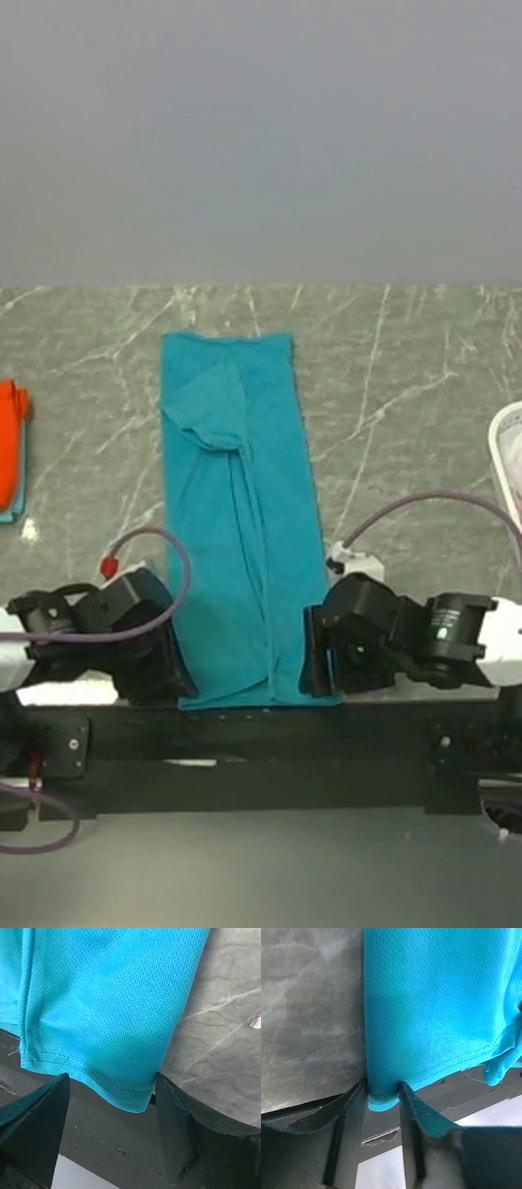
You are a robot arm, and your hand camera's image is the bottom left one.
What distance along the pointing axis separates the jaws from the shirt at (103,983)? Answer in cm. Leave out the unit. 2.8
